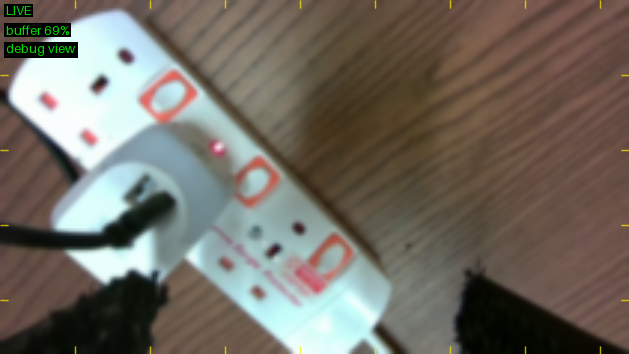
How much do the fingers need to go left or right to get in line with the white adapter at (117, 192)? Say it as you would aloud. Left: seventy-one millimetres.
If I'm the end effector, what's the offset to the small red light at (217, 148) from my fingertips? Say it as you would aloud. Left: forty-four millimetres / up: twenty-one millimetres / forward: sixty-seven millimetres.
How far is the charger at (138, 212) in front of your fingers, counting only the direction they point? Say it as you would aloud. Thirteen millimetres.
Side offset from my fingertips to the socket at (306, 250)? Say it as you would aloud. Left: three millimetres.
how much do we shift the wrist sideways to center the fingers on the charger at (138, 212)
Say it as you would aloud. Left: fifty-four millimetres.
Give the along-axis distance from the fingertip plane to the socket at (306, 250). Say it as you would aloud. Fifty-seven millimetres.
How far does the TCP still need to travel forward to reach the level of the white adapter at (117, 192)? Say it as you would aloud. Thirty-one millimetres.
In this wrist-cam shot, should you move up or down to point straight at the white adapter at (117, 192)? Up.
